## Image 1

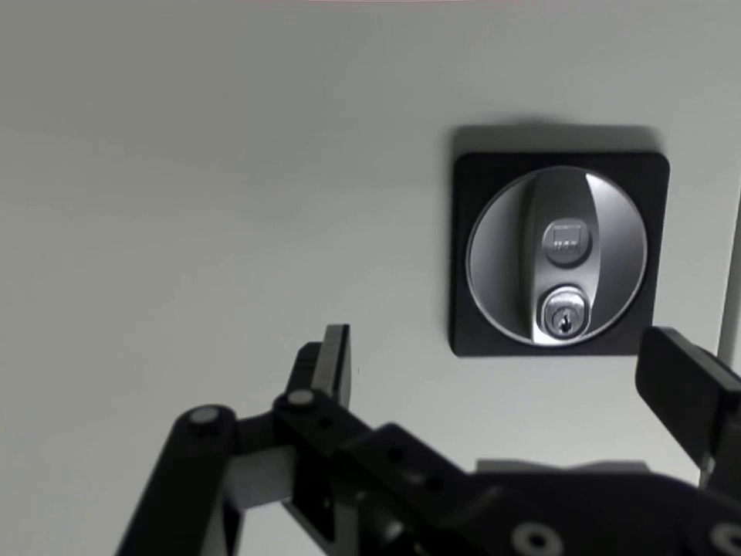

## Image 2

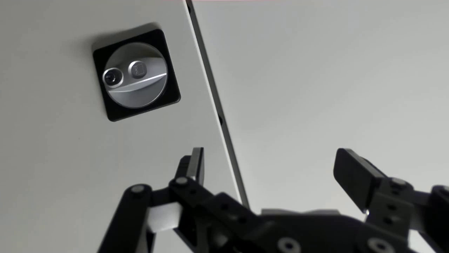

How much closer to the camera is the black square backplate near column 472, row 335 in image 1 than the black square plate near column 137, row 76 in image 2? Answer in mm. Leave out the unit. 42
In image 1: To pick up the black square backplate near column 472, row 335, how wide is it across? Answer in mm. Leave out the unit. 88
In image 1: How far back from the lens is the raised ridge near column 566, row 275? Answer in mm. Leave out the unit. 208
